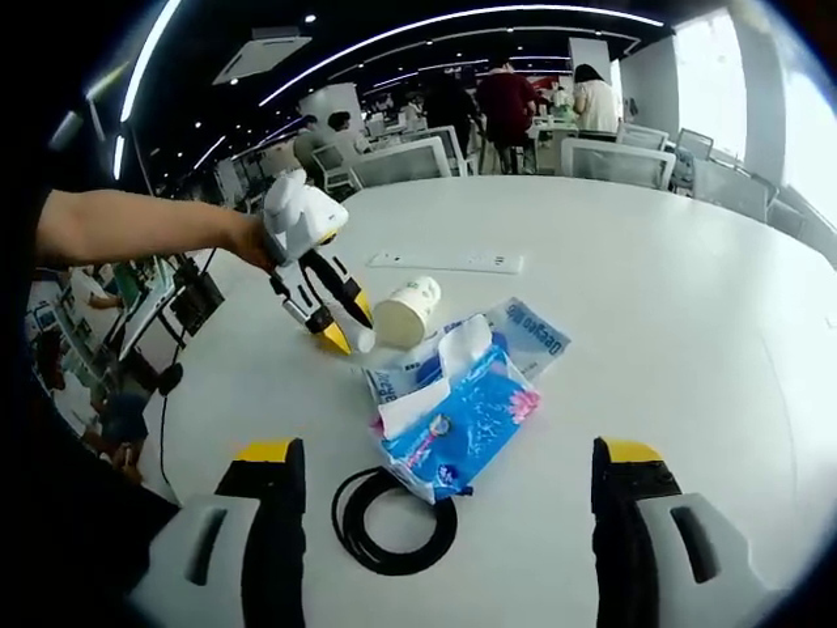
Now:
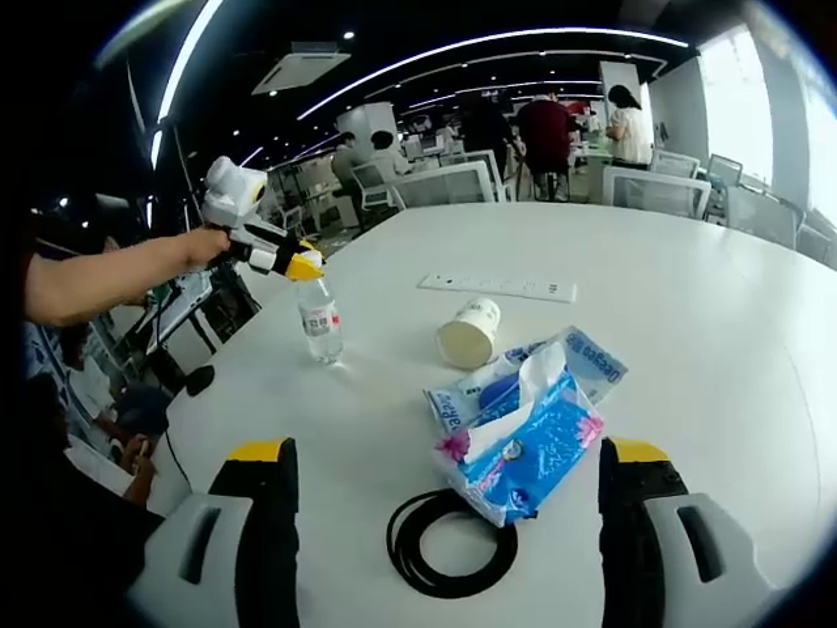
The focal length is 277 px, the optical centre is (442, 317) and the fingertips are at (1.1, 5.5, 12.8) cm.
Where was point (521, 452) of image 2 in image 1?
[449, 427]
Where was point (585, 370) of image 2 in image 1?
[524, 343]
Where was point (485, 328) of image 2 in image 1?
[417, 306]
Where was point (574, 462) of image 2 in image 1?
[508, 438]
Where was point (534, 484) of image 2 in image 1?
[463, 461]
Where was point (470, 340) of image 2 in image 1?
[403, 319]
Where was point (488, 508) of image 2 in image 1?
[414, 484]
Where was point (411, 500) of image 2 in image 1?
[352, 477]
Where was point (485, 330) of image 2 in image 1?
[417, 308]
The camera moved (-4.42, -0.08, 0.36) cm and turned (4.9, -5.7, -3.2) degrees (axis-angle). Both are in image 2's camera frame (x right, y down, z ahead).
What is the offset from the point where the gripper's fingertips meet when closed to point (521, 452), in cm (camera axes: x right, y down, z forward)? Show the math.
In image 1: (449, 427)
Lens distortion: too large to triangulate
Estimated depth ≈ 20.1 cm
Right of the camera ≈ 6.4 cm
Down from the camera ≈ 11.0 cm
From the fingertips = (right, down, depth) - fingertips = (6.4, 11.0, 20.1) - (1.1, 5.5, 12.8) = (5.3, 5.5, 7.3) cm
Is that point where the fingertips would close? no
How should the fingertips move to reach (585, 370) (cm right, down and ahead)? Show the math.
In image 1: (524, 343)
Lens distortion: too large to triangulate
Estimated depth ≈ 29.2 cm
Right of the camera ≈ 16.9 cm
Down from the camera ≈ 6.3 cm
From the fingertips = (right, down, depth) - fingertips = (16.9, 6.3, 29.2) - (1.1, 5.5, 12.8) = (15.8, 0.8, 16.4) cm
Is that point where the fingertips would close? no
